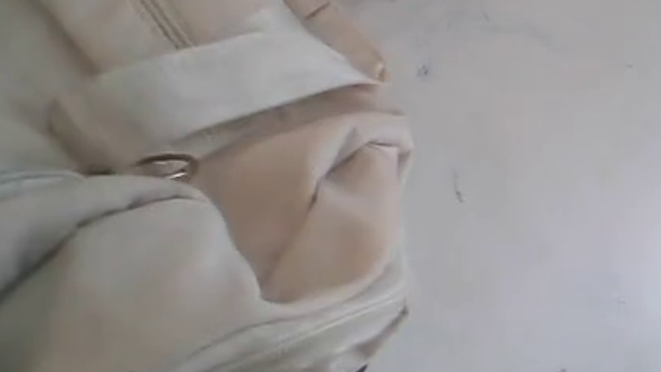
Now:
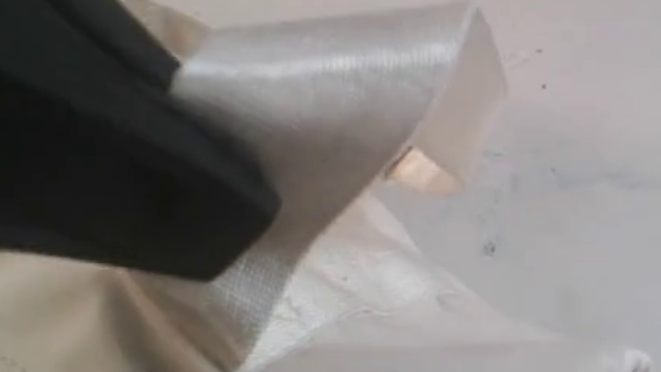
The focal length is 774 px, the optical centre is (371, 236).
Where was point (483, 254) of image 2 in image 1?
[418, 75]
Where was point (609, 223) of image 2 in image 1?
[525, 73]
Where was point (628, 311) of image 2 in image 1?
[530, 146]
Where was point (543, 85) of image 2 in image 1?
out of view
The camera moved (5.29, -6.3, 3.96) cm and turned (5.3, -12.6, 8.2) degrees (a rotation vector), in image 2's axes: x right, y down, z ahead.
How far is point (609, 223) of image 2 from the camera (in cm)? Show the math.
In image 1: (525, 73)
Lens distortion: small
Corrected for the turn = (525, 73) rotated by (-5.3, 12.6, -8.2) degrees = (686, 104)
Shift in y = 104 - 223 = -119 px
Pixels from centre = 104 - 236 = -132 px
Depth = (focal length · move down - pixels from centre · move ahead) / shift = (774 · (-6.3) - (-132) · 3.96) / (-119) = (-4876.2 - (-522.72)) / (-119) = -4353.48 / (-119) = 36.6 cm
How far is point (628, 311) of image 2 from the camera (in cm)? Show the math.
In image 1: (530, 146)
Lens distortion: small
Corrected for the turn = (530, 146) rotated by (-5.3, 12.6, -8.2) degrees = (706, 178)
Shift in y = 178 - 311 = -133 px
Pixels from centre = 178 - 236 = -58 px
Depth = (focal length · move down - pixels from centre · move ahead) / shift = (774 · (-6.3) - (-58) · 3.96) / (-133) = (-4876.2 - (-229.68)) / (-133) = -4646.52 / (-133) = 34.9 cm
